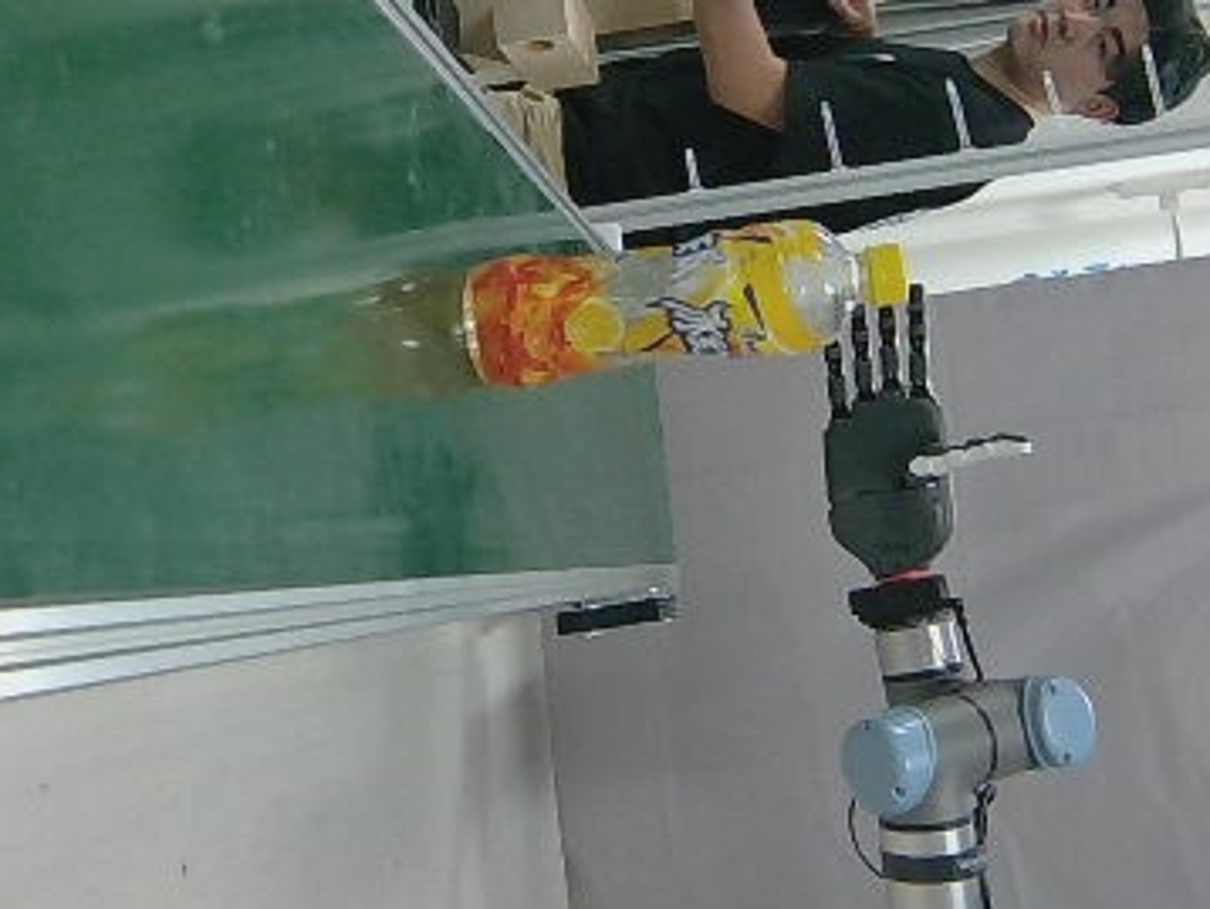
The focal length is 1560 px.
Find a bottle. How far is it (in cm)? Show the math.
Location: (748, 292)
Edges: (679, 249), (691, 353)
Apparent size = sqrt((691 - 679)^2 + (353 - 249)^2) = 105 px
Actual size: about 5.5 cm
Depth = focal length * actual size / apparent size = 1560 * 5.5 / 105 = 81.7 cm
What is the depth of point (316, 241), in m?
0.547
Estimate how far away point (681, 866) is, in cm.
169.4
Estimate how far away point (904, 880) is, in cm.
120.8
